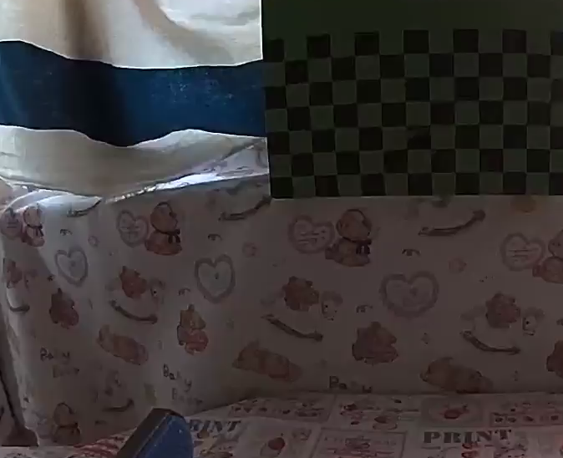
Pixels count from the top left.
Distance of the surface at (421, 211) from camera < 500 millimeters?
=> Yes
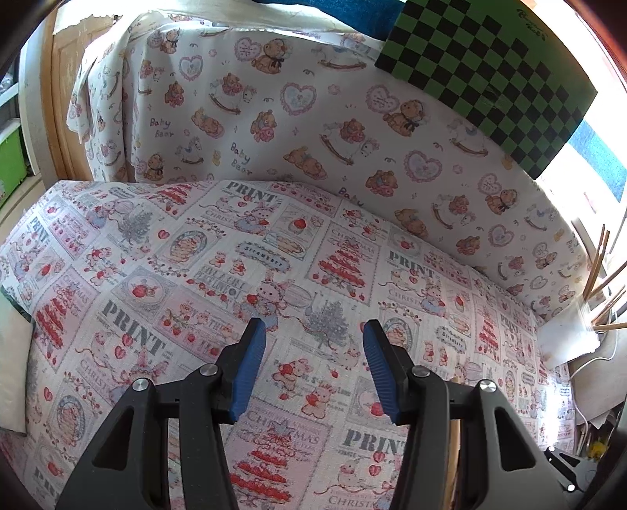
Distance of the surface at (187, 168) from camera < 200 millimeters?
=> No
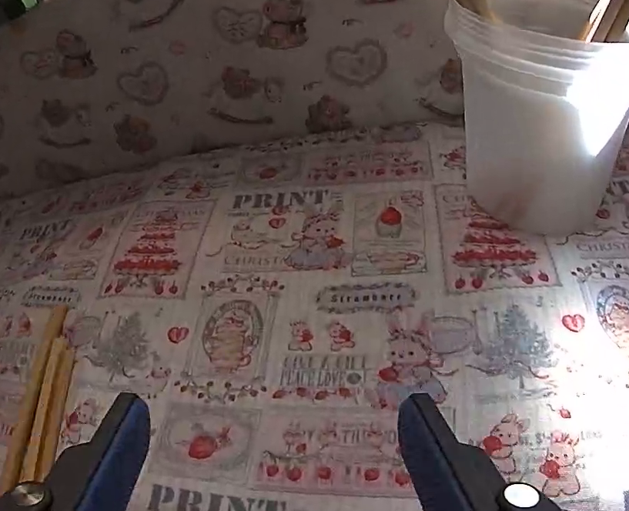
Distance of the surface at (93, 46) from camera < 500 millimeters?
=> Yes
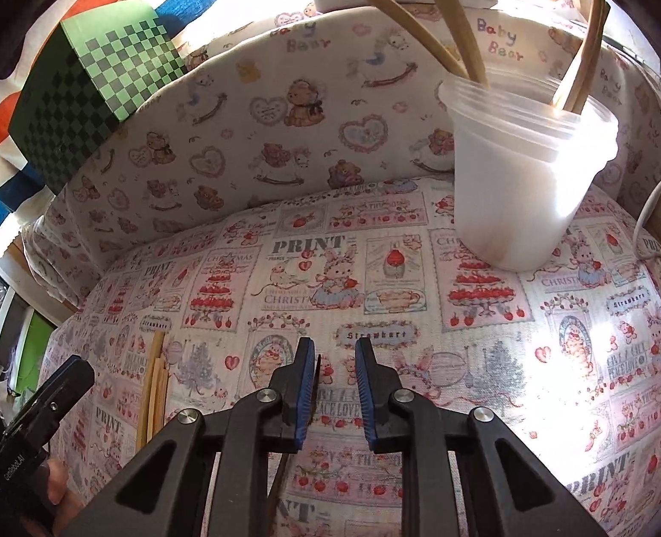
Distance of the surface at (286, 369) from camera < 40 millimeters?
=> No
